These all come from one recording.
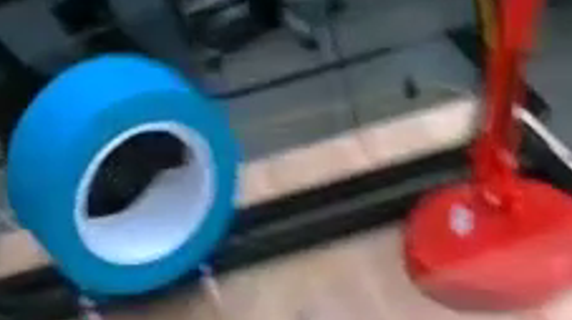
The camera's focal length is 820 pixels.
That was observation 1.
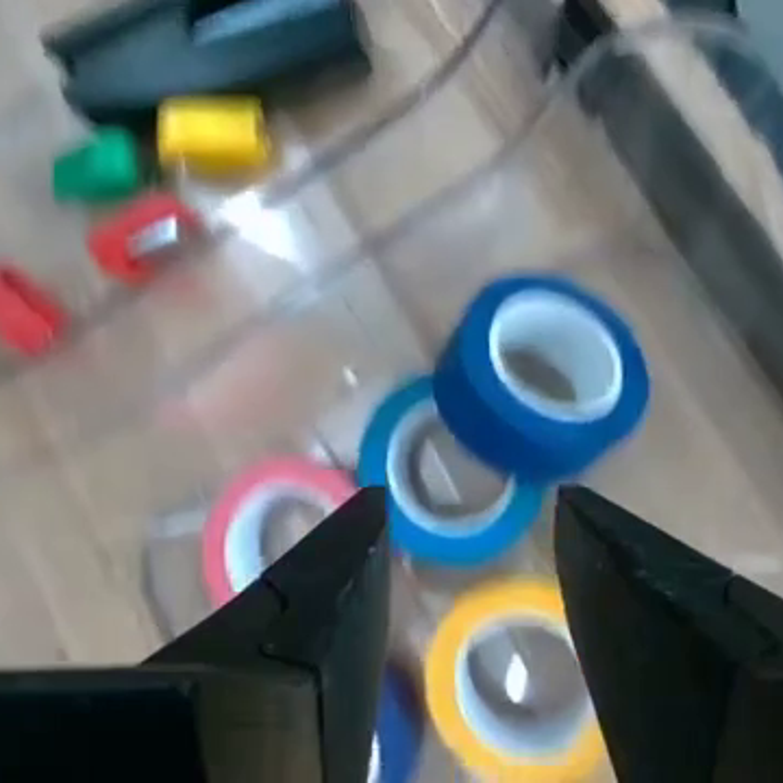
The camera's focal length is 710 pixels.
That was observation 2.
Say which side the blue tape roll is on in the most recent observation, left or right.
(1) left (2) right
2
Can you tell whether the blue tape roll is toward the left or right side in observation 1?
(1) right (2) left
2
